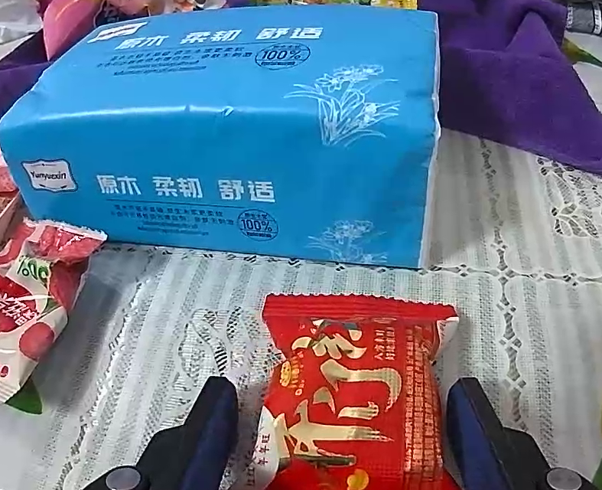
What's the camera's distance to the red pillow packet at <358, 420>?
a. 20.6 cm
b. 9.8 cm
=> b
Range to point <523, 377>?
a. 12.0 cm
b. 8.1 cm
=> a
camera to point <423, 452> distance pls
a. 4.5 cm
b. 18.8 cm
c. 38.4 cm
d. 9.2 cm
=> d
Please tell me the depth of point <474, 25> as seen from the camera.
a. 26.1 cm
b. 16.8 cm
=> a
